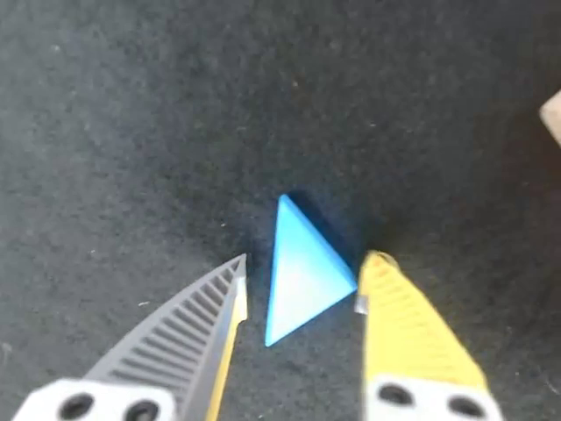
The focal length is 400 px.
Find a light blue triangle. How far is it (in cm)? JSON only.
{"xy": [298, 271], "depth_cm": 11.5}
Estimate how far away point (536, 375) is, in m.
0.130
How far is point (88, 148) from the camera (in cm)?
10.5
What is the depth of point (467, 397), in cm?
7.3
